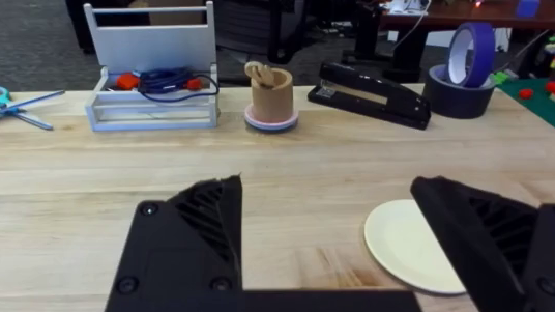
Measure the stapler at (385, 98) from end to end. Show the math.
Real size ≈ 16.8 cm
Edge pixels: (320, 81), (430, 110)
Size in pixels = √((430 − 320)² + (110 − 81)²) = 114 px
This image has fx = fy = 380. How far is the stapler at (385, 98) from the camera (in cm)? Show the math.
Depth = focal length × real size ÷ size in pixels = 380 × 16.8 ÷ 114 = 56.0 cm
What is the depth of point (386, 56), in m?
2.44
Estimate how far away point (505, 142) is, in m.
0.51
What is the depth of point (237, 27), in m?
1.88
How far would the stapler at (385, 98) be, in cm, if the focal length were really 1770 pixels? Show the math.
Depth = focal length × real size ÷ size in pixels = 1770 × 16.8 ÷ 114 = 260.8 cm
